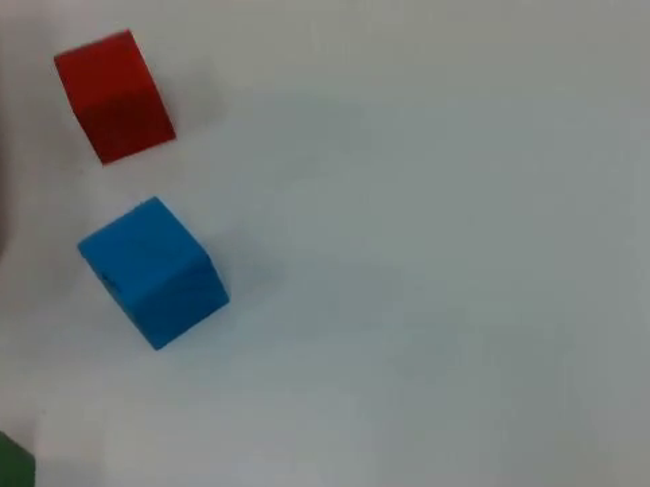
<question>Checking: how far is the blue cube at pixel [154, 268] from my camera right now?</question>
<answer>Around 0.412 metres</answer>
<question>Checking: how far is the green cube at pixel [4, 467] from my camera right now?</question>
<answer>Around 0.385 metres</answer>
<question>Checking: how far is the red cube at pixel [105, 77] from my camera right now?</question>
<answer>Around 0.477 metres</answer>
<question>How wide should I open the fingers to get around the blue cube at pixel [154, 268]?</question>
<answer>Around 0.048 metres</answer>
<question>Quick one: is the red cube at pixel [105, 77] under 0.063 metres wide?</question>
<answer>Yes</answer>
